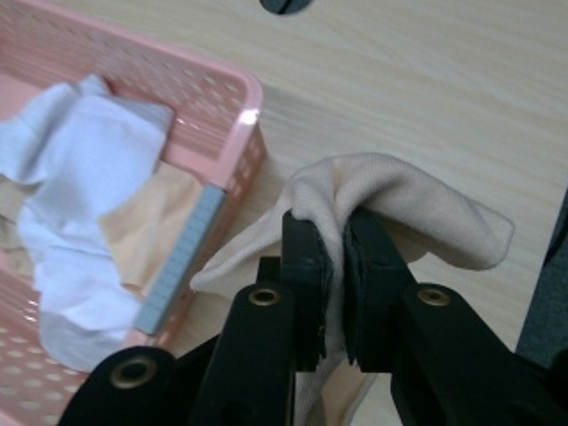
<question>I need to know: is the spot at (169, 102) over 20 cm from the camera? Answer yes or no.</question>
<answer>Yes</answer>
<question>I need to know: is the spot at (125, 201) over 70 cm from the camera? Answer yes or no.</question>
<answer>No</answer>
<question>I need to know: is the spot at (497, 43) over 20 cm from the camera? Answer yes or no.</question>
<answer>Yes</answer>
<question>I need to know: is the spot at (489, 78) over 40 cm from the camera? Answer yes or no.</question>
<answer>No</answer>
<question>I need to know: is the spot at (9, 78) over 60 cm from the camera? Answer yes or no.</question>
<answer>No</answer>
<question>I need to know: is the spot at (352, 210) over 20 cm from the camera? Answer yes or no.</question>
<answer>No</answer>
